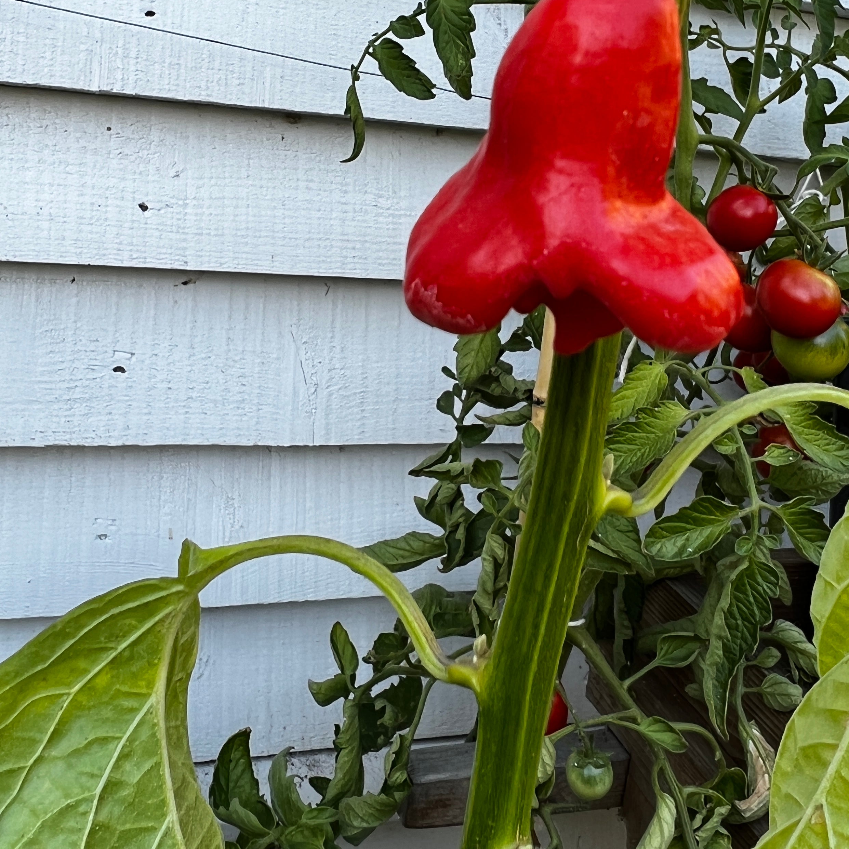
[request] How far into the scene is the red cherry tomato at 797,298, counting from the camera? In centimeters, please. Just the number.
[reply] 42.9
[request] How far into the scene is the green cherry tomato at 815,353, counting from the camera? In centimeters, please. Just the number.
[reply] 43.9
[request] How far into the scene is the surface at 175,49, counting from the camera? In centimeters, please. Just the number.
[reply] 45.7
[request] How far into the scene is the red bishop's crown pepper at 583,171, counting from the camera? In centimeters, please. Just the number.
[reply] 21.7
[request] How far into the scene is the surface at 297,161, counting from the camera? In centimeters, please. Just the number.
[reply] 48.1
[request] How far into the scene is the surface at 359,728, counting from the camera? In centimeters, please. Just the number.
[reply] 41.4
